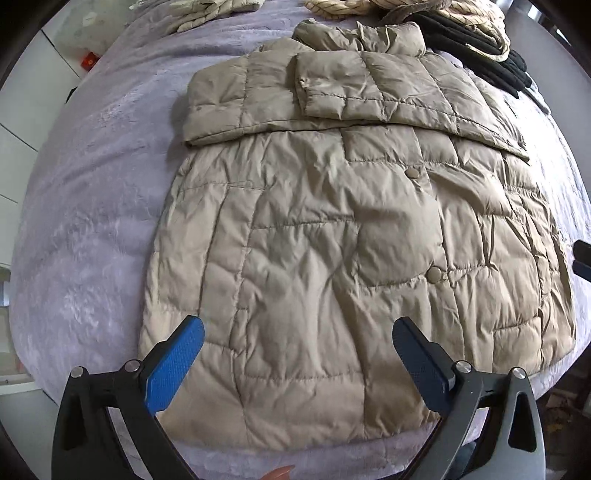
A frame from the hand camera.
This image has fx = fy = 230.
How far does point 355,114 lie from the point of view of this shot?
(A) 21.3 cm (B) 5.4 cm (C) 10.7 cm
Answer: A
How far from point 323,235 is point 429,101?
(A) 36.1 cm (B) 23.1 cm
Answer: B
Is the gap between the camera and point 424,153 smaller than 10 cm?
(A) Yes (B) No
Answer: B
